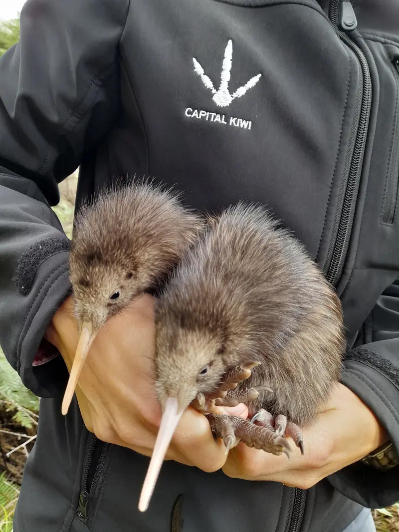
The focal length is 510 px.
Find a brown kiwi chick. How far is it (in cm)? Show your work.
Pixel: (245, 336)
Opposite edges: (143, 510), (266, 212)
Apparent span = √((266 - 143)² + (510 - 212)²) = 322 px
True span ≈ 24.4 cm
Depth = focal length · true span / apparent span = 510 · 24.4 / 322 = 38.6 cm
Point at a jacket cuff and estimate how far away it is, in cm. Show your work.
Pixel: (37, 328)
Opposite edges: (37, 395), (53, 255)
Apparent span = √((53 - 37)² + (395 - 255)²) = 141 px
True span ≈ 10.6 cm
Depth = focal length · true span / apparent span = 510 · 10.6 / 141 = 38.3 cm
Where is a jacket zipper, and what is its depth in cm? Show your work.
Pixel: (91, 489)
Opposite edges: (82, 522), (99, 440)
Apparent span = √((99 - 82)² + (522 - 440)²) = 84 px
True span ≈ 7.3 cm
Depth = focal length · true span / apparent span = 510 · 7.3 / 84 = 44.3 cm
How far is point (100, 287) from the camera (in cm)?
40.4
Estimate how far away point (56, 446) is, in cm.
47.3
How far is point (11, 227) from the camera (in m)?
0.40
